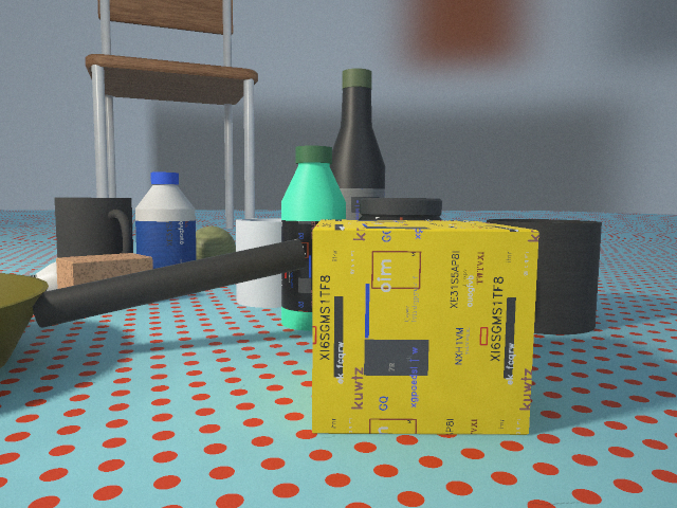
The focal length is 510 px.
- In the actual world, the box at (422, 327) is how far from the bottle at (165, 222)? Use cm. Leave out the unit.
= 40.5
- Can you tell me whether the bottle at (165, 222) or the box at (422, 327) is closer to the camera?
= box
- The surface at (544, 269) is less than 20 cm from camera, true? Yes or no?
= no
